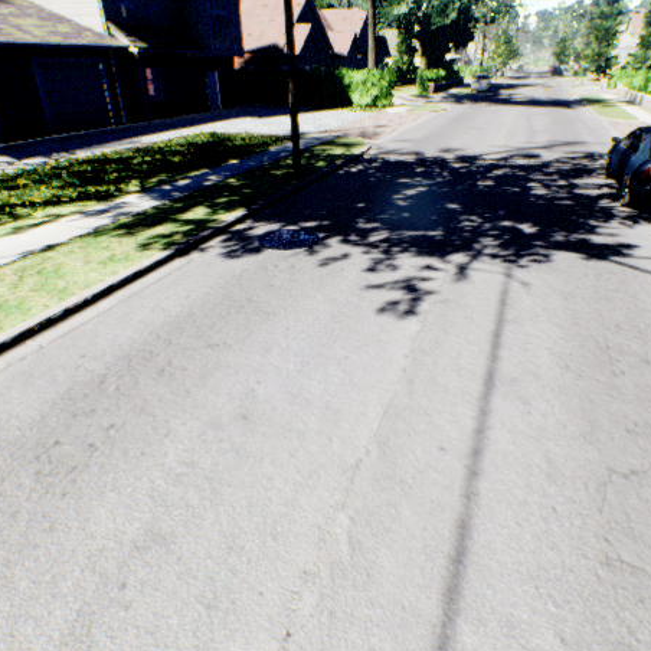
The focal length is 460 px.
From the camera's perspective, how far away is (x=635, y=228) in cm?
857

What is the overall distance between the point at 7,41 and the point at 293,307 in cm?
1736

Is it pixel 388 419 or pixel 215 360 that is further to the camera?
pixel 215 360

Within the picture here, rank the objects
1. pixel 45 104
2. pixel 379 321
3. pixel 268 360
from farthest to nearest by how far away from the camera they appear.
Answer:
pixel 45 104
pixel 379 321
pixel 268 360

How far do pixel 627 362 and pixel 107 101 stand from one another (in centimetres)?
2402

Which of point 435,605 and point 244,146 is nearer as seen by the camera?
point 435,605

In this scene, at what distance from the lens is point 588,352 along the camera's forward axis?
5127 millimetres

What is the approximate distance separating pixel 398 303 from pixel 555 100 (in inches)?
1502

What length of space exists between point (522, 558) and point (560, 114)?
29715 mm

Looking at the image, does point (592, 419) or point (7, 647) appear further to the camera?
point (592, 419)

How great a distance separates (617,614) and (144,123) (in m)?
26.1

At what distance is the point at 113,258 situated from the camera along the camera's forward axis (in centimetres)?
762

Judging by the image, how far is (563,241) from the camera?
8047 millimetres

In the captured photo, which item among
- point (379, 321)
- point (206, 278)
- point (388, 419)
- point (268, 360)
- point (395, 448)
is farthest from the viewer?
point (206, 278)

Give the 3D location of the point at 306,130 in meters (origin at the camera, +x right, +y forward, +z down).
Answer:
(-0.89, 20.61, -9.09)

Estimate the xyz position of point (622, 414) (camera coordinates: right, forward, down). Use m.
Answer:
(2.82, 4.28, 0.82)

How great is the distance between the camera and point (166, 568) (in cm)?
331

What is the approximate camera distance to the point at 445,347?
531cm

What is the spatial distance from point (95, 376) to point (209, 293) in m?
2.01

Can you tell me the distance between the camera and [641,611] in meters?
2.87

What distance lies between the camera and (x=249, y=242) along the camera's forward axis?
27.6ft

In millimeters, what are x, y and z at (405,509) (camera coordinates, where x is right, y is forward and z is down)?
(606, 3564, 1343)

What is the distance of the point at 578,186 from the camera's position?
1134cm
